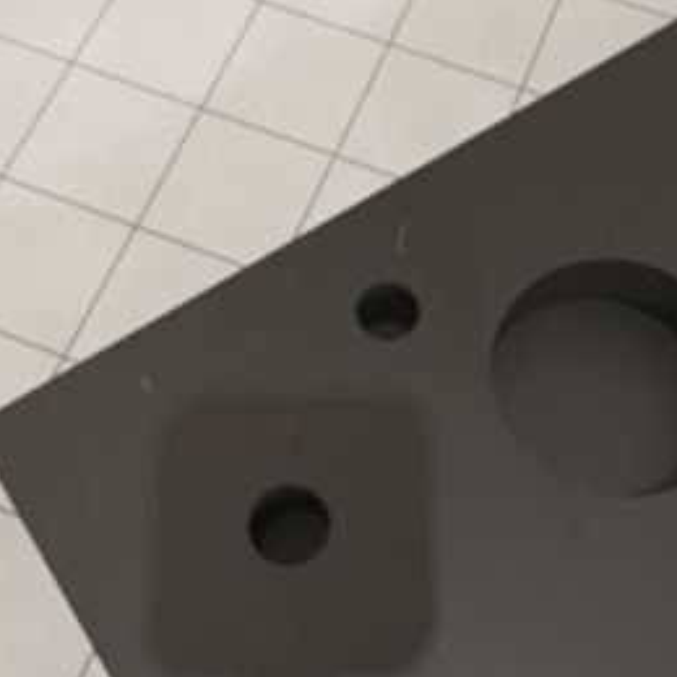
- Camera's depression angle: 67°
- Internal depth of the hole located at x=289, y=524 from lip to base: 2.0 centimeters
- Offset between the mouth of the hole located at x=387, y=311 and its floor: 1.8 centimeters
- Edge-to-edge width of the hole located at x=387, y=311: 1.2 centimeters
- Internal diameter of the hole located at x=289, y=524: 1.4 centimeters
